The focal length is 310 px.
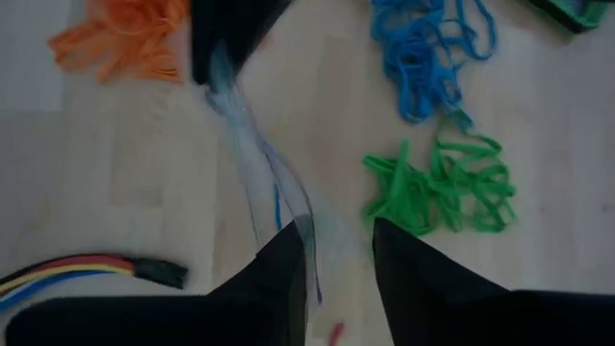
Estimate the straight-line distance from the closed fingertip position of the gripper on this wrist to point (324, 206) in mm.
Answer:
166

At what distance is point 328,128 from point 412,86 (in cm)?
8.7

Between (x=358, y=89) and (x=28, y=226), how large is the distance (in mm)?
295

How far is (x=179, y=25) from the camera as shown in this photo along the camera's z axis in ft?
0.845

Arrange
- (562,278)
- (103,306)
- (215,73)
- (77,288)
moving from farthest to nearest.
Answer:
(562,278) → (77,288) → (215,73) → (103,306)

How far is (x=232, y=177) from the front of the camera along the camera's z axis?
0.267m

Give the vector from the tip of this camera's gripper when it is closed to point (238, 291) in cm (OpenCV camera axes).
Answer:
(-2.4, 0.3, -5.2)

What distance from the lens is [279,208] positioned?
0.270 m

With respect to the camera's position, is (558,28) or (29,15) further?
(558,28)

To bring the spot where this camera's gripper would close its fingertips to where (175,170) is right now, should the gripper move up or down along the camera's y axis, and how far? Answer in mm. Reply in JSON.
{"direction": "up", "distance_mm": 21}

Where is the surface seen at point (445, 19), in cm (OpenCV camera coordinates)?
(13.1, -14.9, 30.1)

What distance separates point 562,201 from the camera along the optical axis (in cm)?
30.6

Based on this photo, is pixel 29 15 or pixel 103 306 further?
pixel 29 15

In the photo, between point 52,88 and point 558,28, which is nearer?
point 52,88

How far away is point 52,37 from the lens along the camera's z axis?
0.256 meters

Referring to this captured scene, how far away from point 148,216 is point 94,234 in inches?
1.71

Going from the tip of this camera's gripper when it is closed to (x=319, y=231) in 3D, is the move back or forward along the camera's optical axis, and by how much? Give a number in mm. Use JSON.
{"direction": "forward", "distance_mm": 164}

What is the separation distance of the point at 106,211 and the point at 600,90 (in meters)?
0.484

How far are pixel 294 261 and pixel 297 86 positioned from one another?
232mm

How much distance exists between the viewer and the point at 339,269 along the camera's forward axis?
0.273 meters

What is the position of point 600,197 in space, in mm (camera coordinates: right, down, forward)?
(291, 24, 312)

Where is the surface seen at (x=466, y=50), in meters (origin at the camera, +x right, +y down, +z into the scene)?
(0.151, -0.119, 0.300)

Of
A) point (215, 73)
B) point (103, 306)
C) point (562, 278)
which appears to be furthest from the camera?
point (562, 278)

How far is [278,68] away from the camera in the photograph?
0.278 m

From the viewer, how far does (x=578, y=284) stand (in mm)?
302

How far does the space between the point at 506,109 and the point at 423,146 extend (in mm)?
97

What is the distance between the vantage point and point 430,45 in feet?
0.911
